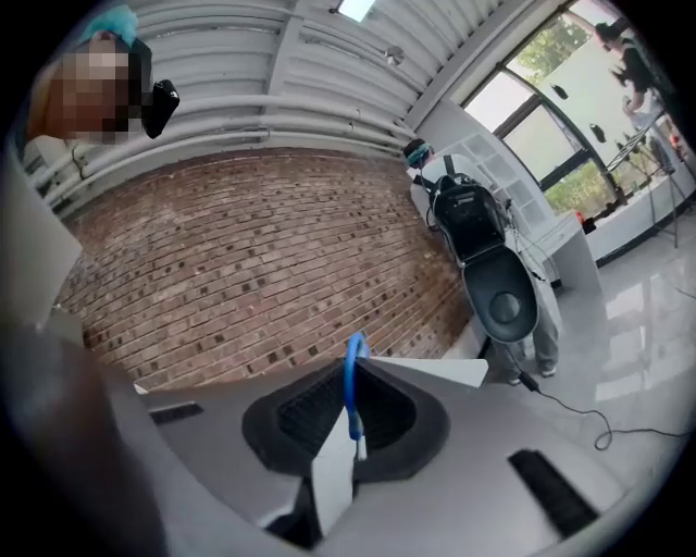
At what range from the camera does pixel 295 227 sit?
0.97 metres

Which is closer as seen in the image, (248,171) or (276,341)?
(276,341)

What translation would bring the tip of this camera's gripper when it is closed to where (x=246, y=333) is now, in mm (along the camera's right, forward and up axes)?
(-471, 550, -198)

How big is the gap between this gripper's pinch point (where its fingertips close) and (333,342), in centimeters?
75.9

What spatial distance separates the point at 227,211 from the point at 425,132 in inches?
102.85

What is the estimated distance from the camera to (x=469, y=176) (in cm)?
64.9

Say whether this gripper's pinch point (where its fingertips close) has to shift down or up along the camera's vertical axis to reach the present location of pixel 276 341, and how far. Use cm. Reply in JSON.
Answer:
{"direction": "down", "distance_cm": 23.9}

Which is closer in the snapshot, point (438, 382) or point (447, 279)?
point (438, 382)

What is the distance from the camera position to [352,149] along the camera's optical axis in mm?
1684

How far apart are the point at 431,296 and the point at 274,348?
1159 mm

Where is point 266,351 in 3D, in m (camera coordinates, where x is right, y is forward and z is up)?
(-0.383, 0.665, -0.335)

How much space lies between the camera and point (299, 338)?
74.8 centimetres

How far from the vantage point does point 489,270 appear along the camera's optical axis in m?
0.67

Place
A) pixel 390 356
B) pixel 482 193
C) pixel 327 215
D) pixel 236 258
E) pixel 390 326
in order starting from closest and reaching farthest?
pixel 482 193 < pixel 236 258 < pixel 390 356 < pixel 390 326 < pixel 327 215

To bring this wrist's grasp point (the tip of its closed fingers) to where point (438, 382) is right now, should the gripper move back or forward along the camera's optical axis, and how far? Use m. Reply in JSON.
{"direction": "back", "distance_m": 0.039}

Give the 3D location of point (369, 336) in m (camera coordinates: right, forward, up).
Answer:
(0.102, 0.900, -0.331)

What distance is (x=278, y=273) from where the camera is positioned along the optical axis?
0.83m

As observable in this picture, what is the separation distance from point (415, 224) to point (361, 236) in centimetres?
74.1

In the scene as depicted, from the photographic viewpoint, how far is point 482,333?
127.8cm

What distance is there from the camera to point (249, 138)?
1.03 m

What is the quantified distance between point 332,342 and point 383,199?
1.36m

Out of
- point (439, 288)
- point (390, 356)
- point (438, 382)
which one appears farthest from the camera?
point (439, 288)

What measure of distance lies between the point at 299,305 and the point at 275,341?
0.692 feet

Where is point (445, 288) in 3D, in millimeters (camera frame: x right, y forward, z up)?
(852, 1368, -94)

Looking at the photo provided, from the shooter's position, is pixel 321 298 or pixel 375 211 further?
pixel 375 211

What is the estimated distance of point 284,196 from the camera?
1.03 m

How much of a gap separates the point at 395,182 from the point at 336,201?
3.377 feet
